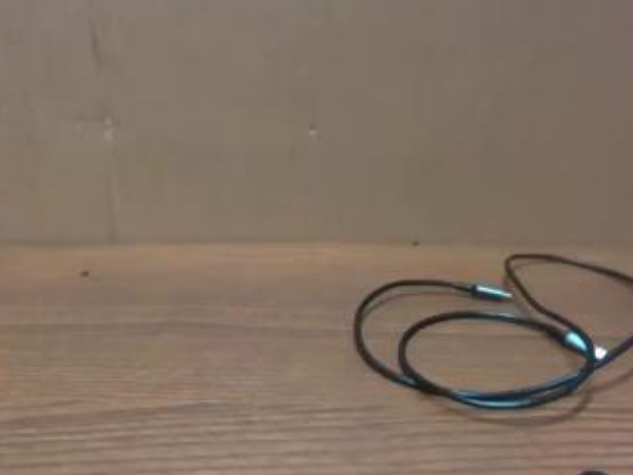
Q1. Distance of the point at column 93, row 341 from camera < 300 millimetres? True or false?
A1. False

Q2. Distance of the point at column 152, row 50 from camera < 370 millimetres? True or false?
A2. False

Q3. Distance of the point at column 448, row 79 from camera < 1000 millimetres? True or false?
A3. True

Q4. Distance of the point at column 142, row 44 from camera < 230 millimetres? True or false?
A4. False

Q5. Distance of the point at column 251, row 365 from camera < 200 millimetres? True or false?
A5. False

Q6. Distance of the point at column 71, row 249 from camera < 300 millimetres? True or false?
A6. False

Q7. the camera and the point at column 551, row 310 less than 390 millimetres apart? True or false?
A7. False

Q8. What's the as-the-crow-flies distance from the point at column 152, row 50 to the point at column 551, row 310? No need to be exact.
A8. approx 402 millimetres

